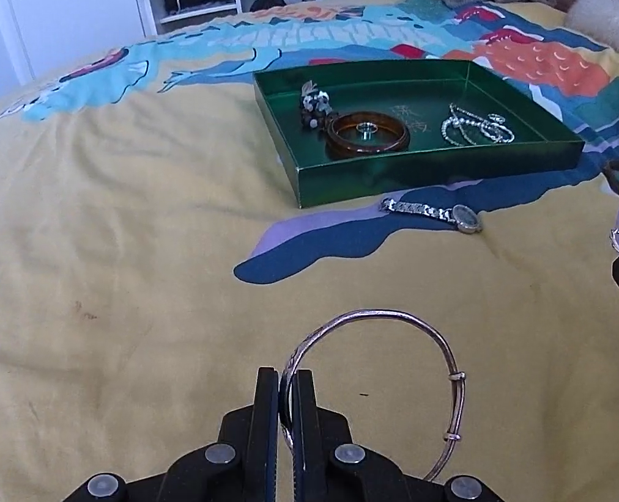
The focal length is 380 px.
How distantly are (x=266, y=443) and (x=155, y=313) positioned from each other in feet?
0.531

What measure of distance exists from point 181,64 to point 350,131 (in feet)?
1.351

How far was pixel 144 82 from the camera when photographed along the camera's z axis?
526 millimetres

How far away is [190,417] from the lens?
0.171 meters

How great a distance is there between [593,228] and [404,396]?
22.4 cm

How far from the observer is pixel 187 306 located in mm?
221

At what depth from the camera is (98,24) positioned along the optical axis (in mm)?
1667

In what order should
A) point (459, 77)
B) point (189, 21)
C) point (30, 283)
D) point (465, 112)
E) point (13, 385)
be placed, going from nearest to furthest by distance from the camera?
point (13, 385) → point (30, 283) → point (465, 112) → point (459, 77) → point (189, 21)

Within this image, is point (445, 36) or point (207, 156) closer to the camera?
point (207, 156)

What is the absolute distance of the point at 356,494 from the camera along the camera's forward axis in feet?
0.209

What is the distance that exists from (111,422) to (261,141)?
0.889 ft

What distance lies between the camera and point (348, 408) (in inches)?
6.92

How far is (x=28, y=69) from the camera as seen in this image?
5.673 feet

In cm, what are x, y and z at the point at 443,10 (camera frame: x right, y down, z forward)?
(34.0, -60.4, 76.0)

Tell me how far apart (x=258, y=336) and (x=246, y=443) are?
127mm

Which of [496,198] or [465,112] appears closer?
[496,198]

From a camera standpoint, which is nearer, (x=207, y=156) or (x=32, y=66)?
(x=207, y=156)

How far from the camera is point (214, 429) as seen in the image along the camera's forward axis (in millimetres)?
167

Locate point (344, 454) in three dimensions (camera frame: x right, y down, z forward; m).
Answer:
(0.008, 0.044, 0.073)

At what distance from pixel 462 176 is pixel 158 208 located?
0.822ft

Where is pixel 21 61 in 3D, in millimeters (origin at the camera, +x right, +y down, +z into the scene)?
(-1804, -1284, 1667)

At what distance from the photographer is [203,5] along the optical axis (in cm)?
142.0

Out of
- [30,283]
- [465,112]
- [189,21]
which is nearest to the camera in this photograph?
[30,283]
